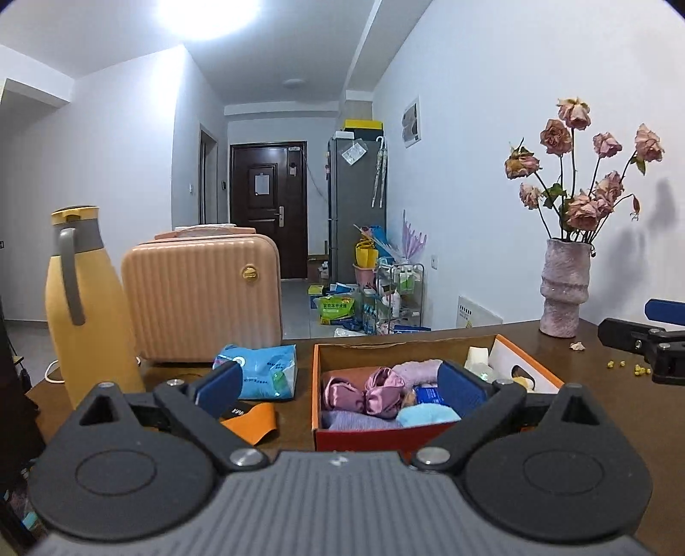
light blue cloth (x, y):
x=426, y=415
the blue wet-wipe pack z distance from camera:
18.1 inches
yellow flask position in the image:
x=86, y=308
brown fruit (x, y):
can't see any brown fruit
